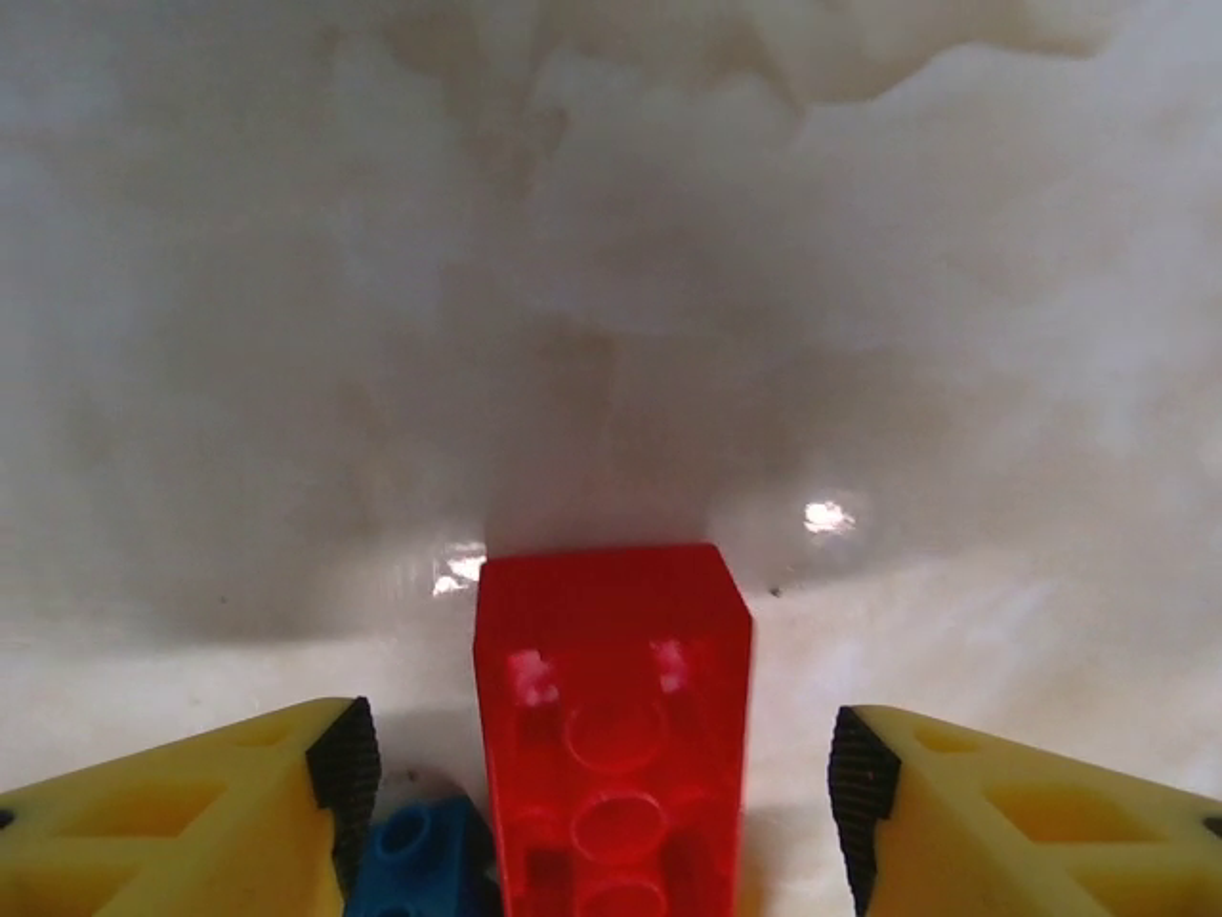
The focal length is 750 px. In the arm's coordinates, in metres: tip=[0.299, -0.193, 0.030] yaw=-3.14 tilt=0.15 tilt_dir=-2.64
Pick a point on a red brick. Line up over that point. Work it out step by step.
Red brick: at (611, 648)
Where the gripper would land: (604, 739)
Offset right in the image ≈ 0.000 m
Offset up in the image ≈ 0.017 m
Image right, in the arm's axes = (cos(yaw), sin(yaw)) = (cos(-3.14), sin(-3.14)) = (-1.000, -0.002)
Image up, in the arm's axes = (-sin(yaw), cos(yaw)) = (0.002, -1.000)
Move = offset right * image right + offset up * image up = 0.000 * (-1.000, -0.002) + 0.017 * (0.002, -1.000) = (0.000, -0.017) m
Target = tip + move = (0.299, -0.193) + (0.000, -0.017) = (0.299, -0.210) m
Distance to move = sqrt(0.000^2 + (-0.017)^2) = 0.017 m
Already lined up (within 0.02 m)? 0.017 < 0.02, so yes
